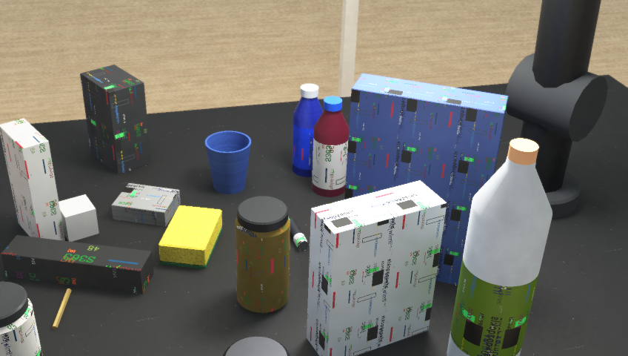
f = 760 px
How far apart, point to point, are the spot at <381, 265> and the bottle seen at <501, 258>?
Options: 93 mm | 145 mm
145 mm
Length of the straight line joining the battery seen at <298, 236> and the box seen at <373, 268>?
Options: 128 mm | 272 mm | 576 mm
272 mm
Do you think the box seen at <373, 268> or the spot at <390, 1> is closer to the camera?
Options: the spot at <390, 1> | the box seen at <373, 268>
the box seen at <373, 268>
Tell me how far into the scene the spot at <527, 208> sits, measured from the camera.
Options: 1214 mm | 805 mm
805 mm
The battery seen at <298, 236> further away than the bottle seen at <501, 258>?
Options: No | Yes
Yes
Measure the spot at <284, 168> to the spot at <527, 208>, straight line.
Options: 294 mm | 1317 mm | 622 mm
622 mm
